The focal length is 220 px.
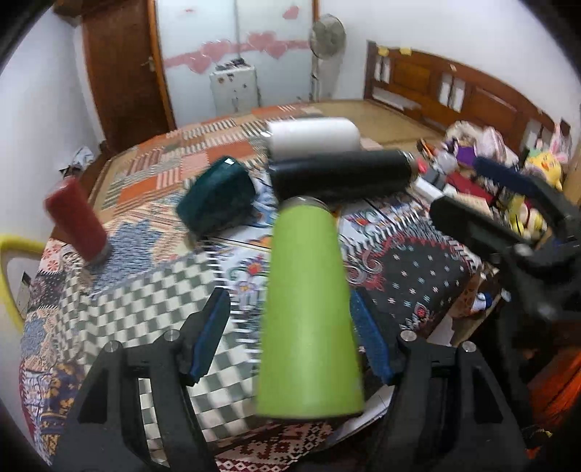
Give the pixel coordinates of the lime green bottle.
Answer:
[309, 309]

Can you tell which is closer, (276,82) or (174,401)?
(174,401)

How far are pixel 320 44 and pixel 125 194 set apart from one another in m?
1.681

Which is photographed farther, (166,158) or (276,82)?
(276,82)

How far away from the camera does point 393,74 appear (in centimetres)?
113.5

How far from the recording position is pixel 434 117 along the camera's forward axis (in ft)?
3.354

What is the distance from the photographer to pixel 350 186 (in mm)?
257

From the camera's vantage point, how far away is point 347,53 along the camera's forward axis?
4.647 ft

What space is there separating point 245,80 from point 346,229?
168.3 centimetres

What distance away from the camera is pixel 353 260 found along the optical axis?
0.721ft

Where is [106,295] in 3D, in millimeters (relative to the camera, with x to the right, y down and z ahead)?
(-225, 76, 194)

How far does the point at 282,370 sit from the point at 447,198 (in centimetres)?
11.4

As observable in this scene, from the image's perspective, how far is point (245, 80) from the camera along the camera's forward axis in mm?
1391

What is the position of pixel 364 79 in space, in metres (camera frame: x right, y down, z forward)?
(0.577, -1.207, 1.377)

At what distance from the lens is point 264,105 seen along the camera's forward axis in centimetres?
193.9

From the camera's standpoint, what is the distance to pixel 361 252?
227 mm

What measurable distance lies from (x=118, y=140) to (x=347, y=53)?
2.625 meters

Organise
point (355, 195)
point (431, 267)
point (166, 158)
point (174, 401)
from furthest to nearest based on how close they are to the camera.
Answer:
point (166, 158), point (355, 195), point (431, 267), point (174, 401)
